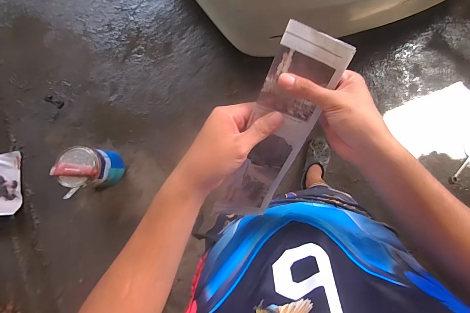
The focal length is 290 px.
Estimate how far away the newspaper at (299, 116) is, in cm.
35.1
